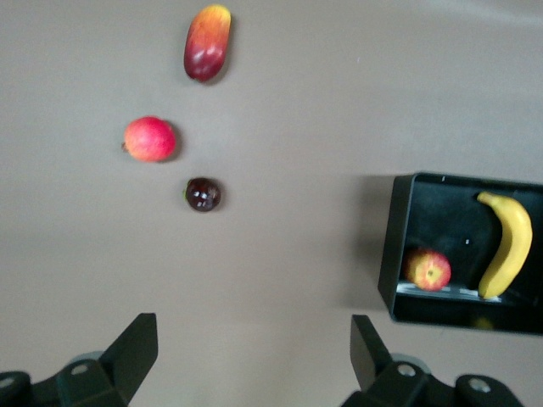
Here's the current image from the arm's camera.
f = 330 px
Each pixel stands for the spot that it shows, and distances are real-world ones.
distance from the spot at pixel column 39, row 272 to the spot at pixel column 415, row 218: 71.4 centimetres
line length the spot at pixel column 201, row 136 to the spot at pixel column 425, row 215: 42.8 centimetres
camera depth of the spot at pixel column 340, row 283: 61.6 centimetres
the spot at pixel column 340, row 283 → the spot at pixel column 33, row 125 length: 62.7 centimetres
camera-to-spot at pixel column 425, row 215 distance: 59.5 centimetres
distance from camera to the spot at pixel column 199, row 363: 64.4 centimetres
